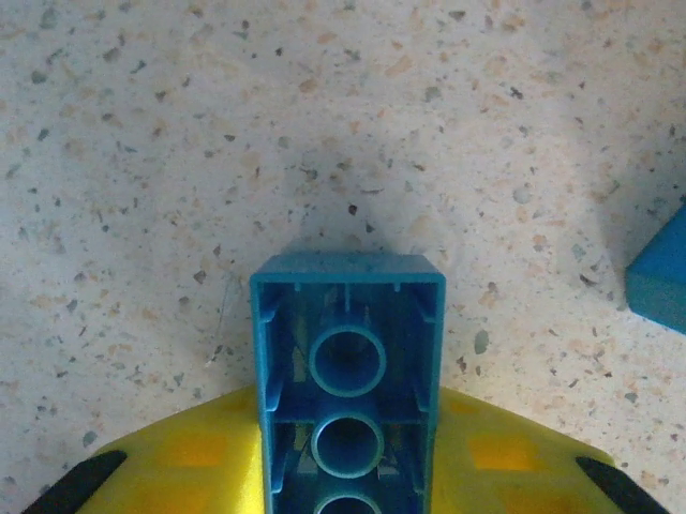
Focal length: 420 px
Estimate the true distance between the speckled table at (150, 150) and the blue brick at (346, 343). Tell me briefly.
=> ~6 centimeters
Camera distance of the blue brick at (346, 343)? Tell me briefly.
=> Around 9 centimeters.
Give me the direct distance from the surface at (517, 45) to the surface at (433, 97). Tell me briefly.
=> Straight line: 2 centimeters.
